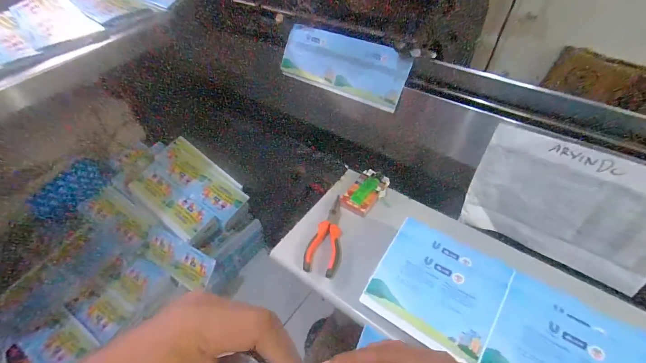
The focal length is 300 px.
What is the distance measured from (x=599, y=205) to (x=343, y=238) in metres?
0.41

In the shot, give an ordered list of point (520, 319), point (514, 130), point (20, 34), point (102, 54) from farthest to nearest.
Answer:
point (102, 54) → point (20, 34) → point (514, 130) → point (520, 319)

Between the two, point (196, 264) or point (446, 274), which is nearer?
point (446, 274)

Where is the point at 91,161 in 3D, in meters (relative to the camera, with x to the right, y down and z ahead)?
(-0.877, -0.076, 1.149)

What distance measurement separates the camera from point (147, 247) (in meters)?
1.04

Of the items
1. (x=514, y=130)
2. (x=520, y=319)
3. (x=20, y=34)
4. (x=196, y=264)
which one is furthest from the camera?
(x=196, y=264)

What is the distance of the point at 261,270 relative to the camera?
1.11m

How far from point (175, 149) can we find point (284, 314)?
0.71m

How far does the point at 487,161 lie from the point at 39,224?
1.40 metres

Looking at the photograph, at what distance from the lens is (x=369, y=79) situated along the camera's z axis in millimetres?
636

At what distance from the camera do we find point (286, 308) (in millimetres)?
1106

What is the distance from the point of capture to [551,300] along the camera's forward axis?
1.229ft

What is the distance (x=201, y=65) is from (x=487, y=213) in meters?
0.95

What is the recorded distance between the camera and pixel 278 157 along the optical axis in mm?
1030

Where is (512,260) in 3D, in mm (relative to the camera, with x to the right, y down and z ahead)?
(309, 128, 494)

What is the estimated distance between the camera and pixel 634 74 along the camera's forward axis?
772 mm

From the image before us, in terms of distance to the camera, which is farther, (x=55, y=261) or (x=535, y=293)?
(x=55, y=261)

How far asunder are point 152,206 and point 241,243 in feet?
1.03

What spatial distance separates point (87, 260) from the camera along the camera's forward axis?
1.04 m

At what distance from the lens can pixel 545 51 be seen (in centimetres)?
89.0

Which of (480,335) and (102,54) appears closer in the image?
(480,335)

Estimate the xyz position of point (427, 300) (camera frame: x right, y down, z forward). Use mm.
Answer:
(137, 156, 400)

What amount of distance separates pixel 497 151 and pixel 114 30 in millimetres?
768
